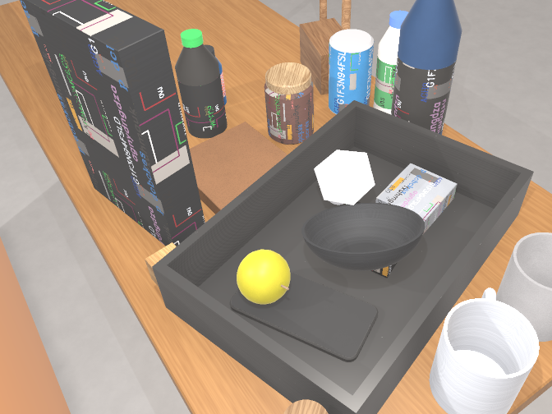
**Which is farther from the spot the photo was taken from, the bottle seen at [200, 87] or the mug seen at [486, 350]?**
The bottle is the more distant one.

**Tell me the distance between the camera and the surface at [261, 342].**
51.7 centimetres or so.

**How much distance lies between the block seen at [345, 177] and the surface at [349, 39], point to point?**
roughly 27.1 centimetres

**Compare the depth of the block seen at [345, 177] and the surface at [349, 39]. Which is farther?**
The more distant is the surface at [349, 39].

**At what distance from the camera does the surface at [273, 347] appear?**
I'd say 51.2 centimetres.

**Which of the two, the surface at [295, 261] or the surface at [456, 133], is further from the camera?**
The surface at [456, 133] is farther.

